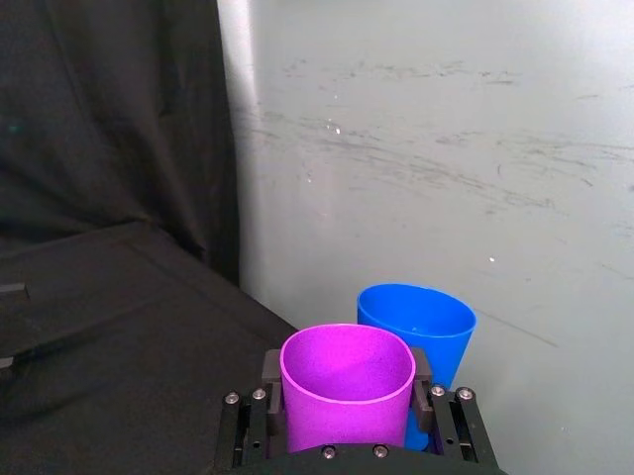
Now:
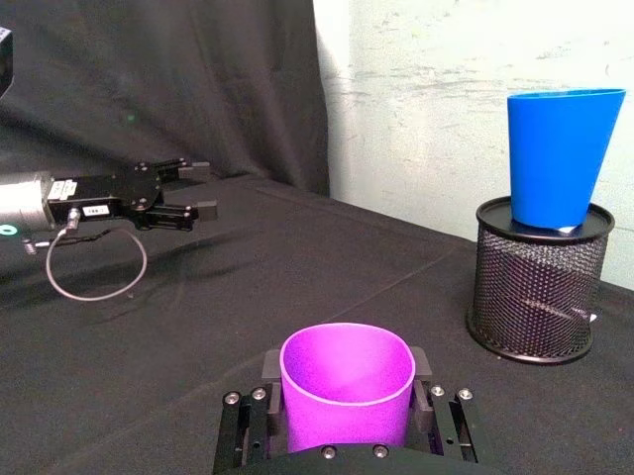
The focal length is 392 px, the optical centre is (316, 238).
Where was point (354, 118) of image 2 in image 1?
[264, 158]
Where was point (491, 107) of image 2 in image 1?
[394, 179]
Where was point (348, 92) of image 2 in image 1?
[258, 130]
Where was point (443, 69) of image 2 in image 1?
[348, 130]
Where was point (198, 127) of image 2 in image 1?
[72, 172]
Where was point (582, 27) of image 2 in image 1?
[478, 121]
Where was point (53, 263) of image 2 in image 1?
out of view
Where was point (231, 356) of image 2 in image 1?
out of view
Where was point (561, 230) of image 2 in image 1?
out of view
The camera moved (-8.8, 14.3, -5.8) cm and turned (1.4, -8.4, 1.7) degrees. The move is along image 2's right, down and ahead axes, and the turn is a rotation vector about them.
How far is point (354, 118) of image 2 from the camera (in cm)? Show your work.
Match in image 1: (264, 158)
Lens distortion: small
With the camera's turn undone = (264, 158) rotated by (-1.4, 8.4, -1.7) degrees = (320, 169)
Parallax in y = 169 − 118 = 51 px
Pixels from centre = 169 − 238 = -69 px
Depth = (focal length × move down − pixels from centre × move ahead) ÷ parallax = (392 × 14.3 − (-69) × (-5.8)) ÷ 51 = (5605.6 − 400.2) ÷ 51 = 5205.4 ÷ 51 = 102.1 cm
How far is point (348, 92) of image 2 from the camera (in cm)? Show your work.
Match in image 1: (258, 130)
Lens distortion: small
With the camera's turn undone = (258, 130) rotated by (-1.4, 8.4, -1.7) degrees = (313, 142)
Parallax in y = 142 − 92 = 50 px
Pixels from centre = 142 − 238 = -96 px
Depth = (focal length × move down − pixels from centre × move ahead) ÷ parallax = (392 × 14.3 − (-96) × (-5.8)) ÷ 50 = (5605.6 − 556.8) ÷ 50 = 5048.8 ÷ 50 = 101.0 cm
